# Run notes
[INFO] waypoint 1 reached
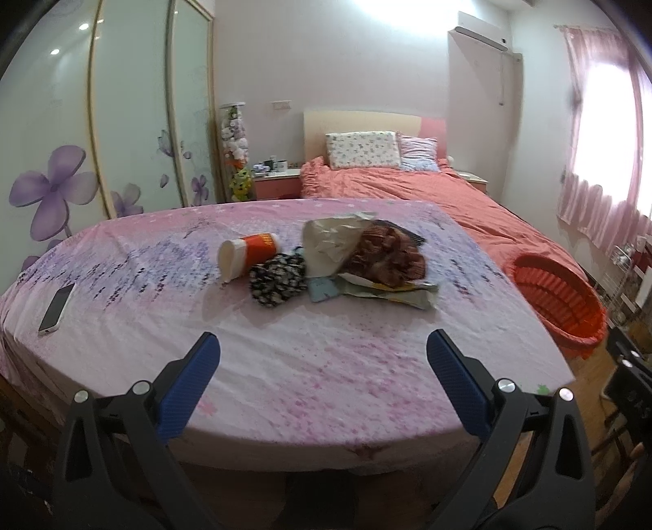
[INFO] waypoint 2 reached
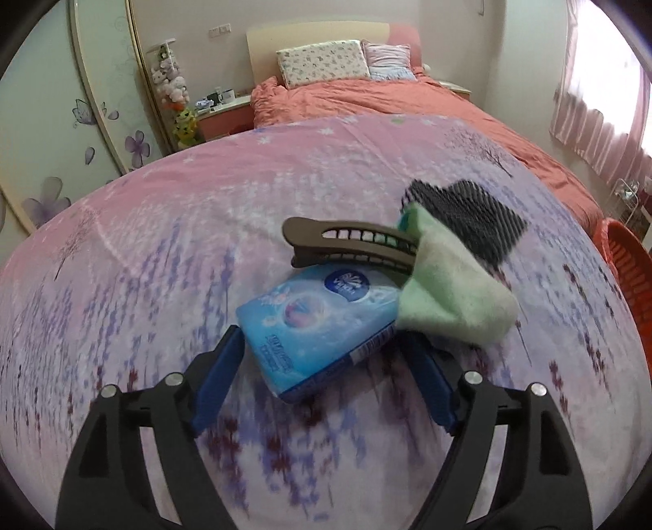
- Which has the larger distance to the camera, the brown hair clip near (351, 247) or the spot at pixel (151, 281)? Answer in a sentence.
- Depth comparison of the brown hair clip near (351, 247) and the spot at pixel (151, 281): the farther is the spot at pixel (151, 281).
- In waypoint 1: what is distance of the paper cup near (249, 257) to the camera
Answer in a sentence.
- Looking through the camera, the paper cup near (249, 257) is about 0.308 m away.
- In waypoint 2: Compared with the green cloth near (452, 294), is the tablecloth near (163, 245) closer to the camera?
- nope
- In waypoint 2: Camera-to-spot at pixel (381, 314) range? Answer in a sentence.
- The spot at pixel (381, 314) sits 0.102 m from the camera.
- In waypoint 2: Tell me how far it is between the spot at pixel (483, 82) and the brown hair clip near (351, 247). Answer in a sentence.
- The real-world distance between the spot at pixel (483, 82) and the brown hair clip near (351, 247) is approximately 3.177 m.
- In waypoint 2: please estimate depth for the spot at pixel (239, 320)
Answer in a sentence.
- The scene depth at the spot at pixel (239, 320) is 0.111 m.
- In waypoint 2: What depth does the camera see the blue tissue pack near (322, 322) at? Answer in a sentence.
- The depth of the blue tissue pack near (322, 322) is 0.102 m.
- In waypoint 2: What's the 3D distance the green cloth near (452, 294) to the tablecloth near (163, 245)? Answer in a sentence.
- Between the green cloth near (452, 294) and the tablecloth near (163, 245), the distance is 0.202 m.
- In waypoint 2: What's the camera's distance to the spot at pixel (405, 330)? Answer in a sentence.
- Relative to the camera, the spot at pixel (405, 330) sits at a depth of 0.092 m.
